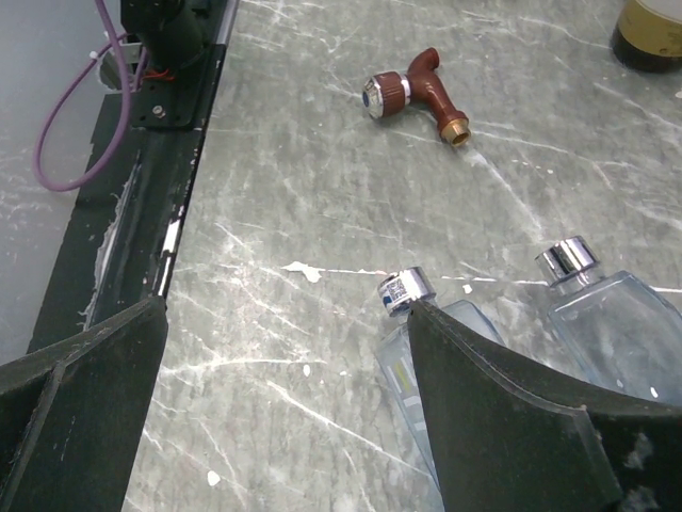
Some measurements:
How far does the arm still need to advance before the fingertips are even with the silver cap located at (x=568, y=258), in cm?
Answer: 10.7 centimetres
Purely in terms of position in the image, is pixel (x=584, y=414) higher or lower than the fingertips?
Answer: lower
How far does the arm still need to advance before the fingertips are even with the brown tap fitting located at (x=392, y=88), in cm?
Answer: 29.6 centimetres
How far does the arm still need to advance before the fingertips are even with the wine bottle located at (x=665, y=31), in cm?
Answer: 29.2 centimetres
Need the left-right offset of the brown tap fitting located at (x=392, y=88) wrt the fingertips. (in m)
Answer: right by 0.085 metres
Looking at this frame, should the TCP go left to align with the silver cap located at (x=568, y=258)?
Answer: no
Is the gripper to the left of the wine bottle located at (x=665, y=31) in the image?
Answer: yes
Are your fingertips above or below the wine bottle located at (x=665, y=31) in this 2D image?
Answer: below
